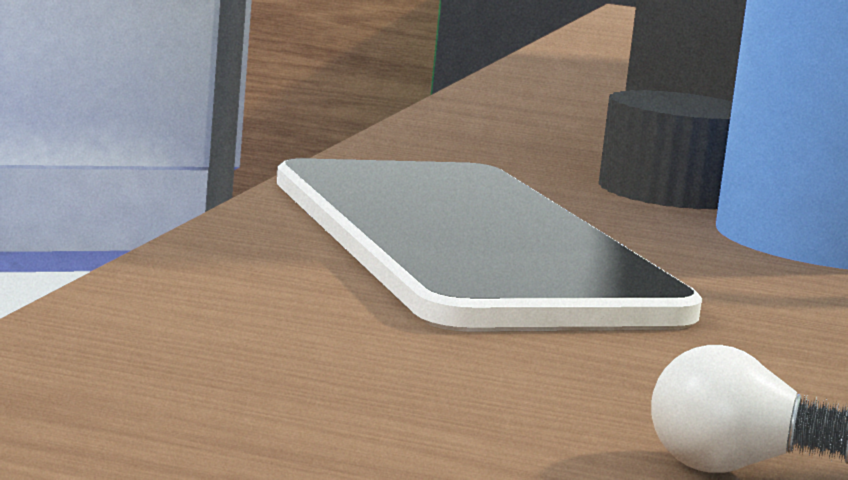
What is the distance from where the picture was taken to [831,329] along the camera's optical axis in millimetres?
458

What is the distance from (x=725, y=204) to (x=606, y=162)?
6.0 cm

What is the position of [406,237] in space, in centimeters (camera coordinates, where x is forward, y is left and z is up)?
(47.6, 0.5, 0.1)

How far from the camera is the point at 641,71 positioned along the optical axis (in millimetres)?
710

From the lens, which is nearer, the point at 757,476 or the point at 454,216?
the point at 757,476

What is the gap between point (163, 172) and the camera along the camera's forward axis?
3.727 meters

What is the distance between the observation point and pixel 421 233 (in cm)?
48.2

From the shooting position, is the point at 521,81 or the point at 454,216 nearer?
the point at 454,216

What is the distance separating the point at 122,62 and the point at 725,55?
124.7 cm

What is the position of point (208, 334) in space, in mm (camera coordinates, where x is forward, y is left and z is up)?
(404, 49, -21)

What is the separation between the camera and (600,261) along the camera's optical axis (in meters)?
0.471

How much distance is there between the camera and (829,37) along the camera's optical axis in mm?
512

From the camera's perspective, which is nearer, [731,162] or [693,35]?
[731,162]

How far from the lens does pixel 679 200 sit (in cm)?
58.3

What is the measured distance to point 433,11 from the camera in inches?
115.88

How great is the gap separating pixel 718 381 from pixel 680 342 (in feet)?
0.317

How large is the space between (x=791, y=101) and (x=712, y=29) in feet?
0.521
